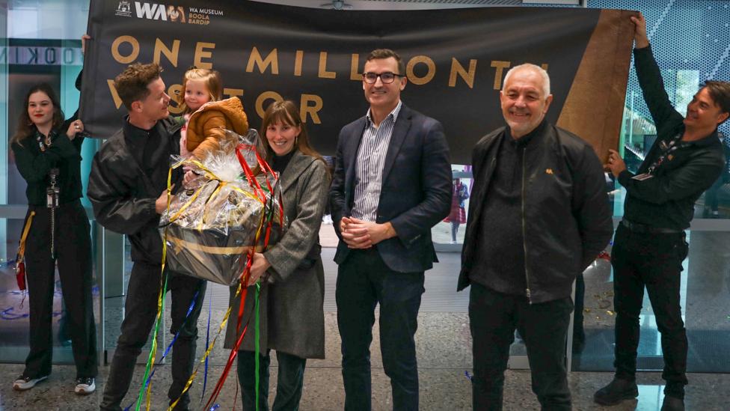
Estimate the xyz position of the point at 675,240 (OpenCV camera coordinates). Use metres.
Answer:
(1.50, 0.17, 3.33)

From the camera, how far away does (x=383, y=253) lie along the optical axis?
2.76 metres

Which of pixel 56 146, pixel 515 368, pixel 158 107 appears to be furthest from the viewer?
pixel 515 368

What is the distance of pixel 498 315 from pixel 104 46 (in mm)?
2271

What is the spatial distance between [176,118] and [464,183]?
1.79 m

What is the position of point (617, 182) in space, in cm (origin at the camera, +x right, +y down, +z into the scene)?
(149, -14, 407)

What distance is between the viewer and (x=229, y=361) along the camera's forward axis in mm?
2633

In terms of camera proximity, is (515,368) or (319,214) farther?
(515,368)

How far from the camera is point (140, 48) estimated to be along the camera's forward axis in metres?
3.38

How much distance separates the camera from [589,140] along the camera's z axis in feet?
11.3

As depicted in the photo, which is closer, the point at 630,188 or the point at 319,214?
the point at 319,214

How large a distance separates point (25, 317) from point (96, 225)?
0.82 meters

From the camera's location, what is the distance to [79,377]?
11.9 feet

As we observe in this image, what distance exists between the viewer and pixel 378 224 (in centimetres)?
275

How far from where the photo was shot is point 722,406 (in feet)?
11.6

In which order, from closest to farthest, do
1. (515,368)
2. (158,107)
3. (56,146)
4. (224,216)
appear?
(224,216), (158,107), (56,146), (515,368)

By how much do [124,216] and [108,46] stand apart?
102 cm

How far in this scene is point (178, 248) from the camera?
2.53 meters

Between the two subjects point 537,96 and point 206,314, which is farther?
point 206,314

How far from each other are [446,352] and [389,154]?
1.86m

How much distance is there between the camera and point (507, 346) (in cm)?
271

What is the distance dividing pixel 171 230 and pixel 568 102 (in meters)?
2.05

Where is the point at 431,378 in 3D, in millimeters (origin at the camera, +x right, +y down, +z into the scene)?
(377, 985, 3920)
